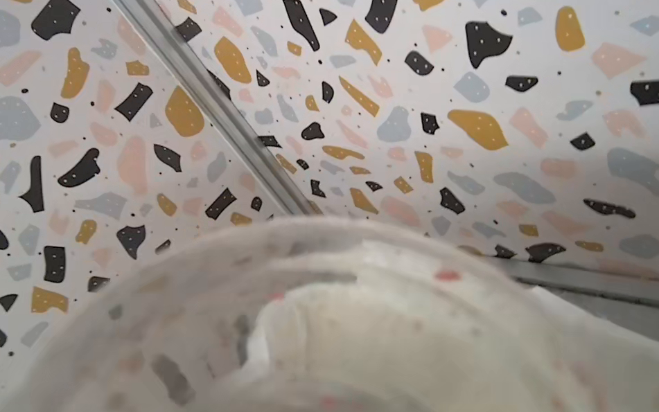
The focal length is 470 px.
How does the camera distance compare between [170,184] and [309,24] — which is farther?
[170,184]

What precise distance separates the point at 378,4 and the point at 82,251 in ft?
1.491

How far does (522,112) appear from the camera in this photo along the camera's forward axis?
434 mm

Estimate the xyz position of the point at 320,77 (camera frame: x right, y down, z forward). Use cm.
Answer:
(-1.2, -13.8, 54.4)

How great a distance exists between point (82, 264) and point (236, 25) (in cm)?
34.4

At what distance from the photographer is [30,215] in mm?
547

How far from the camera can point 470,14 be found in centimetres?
39.1

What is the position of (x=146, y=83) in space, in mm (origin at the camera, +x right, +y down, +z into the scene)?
(-251, -155, 628)

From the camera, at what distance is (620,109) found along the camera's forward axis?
0.382m

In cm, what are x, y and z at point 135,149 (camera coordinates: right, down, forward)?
(-26.5, -7.1, 62.4)

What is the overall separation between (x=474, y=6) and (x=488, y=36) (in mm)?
27

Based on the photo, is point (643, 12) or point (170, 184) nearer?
point (643, 12)

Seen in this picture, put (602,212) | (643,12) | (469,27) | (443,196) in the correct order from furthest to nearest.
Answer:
(443,196)
(602,212)
(469,27)
(643,12)

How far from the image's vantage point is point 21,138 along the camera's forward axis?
1.766 ft

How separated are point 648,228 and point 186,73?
1.866 ft

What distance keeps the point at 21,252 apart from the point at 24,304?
5.9 cm

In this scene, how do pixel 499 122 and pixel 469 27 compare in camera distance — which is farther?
pixel 499 122

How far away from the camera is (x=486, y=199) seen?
1.788 feet

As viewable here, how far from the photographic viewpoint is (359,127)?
0.571 metres

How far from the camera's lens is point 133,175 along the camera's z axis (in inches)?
24.58

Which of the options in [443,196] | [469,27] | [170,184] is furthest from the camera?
[170,184]

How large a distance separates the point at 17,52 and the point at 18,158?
115 mm

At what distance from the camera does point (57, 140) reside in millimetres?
563
